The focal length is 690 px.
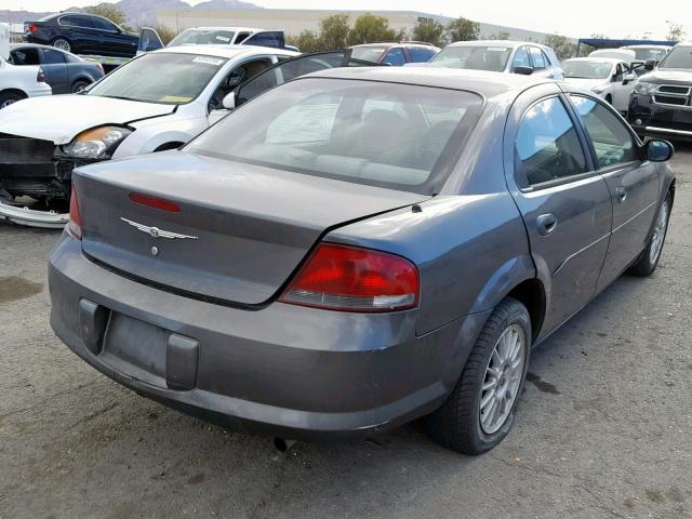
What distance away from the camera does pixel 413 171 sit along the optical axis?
291 centimetres

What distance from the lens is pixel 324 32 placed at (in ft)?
170

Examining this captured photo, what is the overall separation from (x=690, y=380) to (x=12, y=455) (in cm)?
342

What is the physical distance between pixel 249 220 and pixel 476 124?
1.19m

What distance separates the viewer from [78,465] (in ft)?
9.27

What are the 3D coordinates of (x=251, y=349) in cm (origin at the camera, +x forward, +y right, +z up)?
(229, -31, -30)

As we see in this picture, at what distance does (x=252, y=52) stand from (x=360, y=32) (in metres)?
46.0

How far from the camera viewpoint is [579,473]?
115 inches

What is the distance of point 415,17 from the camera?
6794 cm

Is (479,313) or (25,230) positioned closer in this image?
(479,313)

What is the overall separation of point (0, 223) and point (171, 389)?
483 cm

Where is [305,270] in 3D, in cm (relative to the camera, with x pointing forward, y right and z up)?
(231, -13, -4)

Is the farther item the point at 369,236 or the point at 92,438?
the point at 92,438

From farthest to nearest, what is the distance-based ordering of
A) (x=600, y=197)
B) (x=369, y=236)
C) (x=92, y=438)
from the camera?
(x=600, y=197) > (x=92, y=438) > (x=369, y=236)

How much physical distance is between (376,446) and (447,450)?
31cm

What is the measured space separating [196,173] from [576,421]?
2122mm

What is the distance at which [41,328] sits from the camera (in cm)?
412

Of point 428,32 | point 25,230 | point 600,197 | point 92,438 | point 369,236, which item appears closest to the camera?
point 369,236

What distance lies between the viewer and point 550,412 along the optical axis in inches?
135

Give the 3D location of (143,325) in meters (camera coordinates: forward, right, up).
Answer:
(2.52, -0.74, -0.24)

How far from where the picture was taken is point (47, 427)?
3080 millimetres

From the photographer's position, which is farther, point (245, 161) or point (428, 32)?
point (428, 32)

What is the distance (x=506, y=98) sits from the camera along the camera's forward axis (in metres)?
3.23
